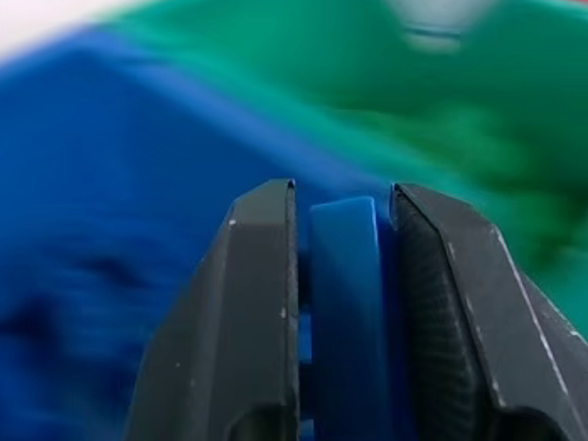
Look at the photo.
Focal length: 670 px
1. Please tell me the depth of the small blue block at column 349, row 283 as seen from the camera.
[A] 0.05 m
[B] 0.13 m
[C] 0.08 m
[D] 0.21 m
C
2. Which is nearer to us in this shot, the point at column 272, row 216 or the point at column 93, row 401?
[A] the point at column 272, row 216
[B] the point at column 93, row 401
A
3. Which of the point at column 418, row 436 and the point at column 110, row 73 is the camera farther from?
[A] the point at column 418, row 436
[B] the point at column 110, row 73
B
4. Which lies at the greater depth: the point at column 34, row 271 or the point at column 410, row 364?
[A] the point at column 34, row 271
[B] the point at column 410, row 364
A
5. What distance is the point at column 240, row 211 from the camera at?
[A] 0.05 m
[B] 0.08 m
B
